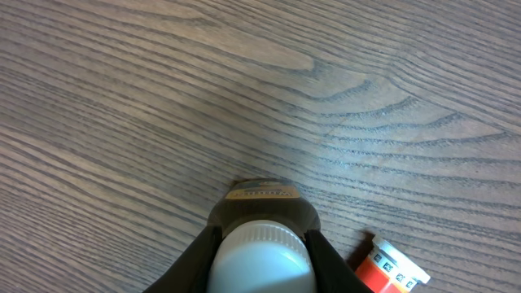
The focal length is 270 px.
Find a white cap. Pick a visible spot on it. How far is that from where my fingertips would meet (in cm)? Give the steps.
Where the fingertips would meet: pixel (258, 241), depth ≈ 9.5 cm
White cap: pixel (261, 264), depth ≈ 6.9 cm
Forward = object depth - fingertip depth = 6.9 - 9.5 = -2.6 cm
Right of the fingertips ≈ 0.1 cm
Down from the fingertips ≈ -0.3 cm
Distance = √(forward² + right² + down²) = √((-2.6)² + 0.1² + (-0.3)²) = 2.6 cm
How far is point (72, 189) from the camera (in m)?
0.19
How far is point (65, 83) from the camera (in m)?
0.19
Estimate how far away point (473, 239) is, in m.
0.17
